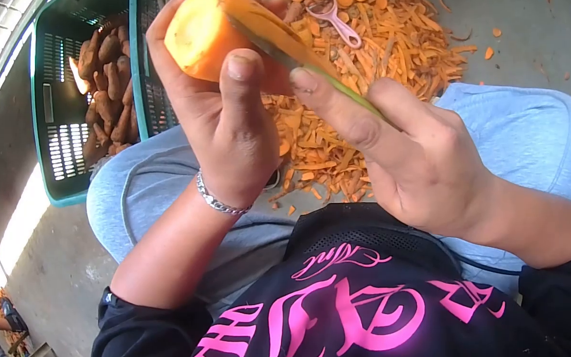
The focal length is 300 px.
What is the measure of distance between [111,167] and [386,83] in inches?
13.00

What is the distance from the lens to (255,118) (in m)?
0.149

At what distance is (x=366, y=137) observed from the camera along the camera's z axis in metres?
0.136

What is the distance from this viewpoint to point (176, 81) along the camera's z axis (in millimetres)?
147

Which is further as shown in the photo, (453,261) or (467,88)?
(467,88)

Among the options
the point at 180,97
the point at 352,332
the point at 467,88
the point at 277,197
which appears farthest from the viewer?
the point at 277,197

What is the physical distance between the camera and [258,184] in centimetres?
19.1

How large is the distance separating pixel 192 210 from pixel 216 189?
3.6 cm

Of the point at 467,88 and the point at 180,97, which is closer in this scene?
the point at 180,97

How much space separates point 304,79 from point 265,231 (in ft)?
0.957

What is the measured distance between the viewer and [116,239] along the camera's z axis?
11.97 inches

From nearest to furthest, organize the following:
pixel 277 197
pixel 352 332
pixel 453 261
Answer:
1. pixel 352 332
2. pixel 453 261
3. pixel 277 197

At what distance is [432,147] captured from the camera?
0.474 feet

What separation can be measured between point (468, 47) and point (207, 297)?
2.697 feet

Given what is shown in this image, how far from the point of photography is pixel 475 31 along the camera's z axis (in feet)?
2.008

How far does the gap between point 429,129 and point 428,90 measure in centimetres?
53.1

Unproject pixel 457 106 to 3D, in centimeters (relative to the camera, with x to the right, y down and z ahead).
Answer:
(32.9, -13.9, 48.4)

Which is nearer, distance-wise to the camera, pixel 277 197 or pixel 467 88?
pixel 467 88

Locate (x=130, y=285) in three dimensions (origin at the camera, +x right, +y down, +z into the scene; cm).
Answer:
(-15.5, 10.6, 24.8)

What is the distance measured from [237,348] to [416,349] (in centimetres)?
13.2

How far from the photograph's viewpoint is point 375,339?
179mm

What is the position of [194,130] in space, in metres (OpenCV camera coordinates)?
(-0.052, -0.027, 0.159)

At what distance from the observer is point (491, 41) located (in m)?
0.610
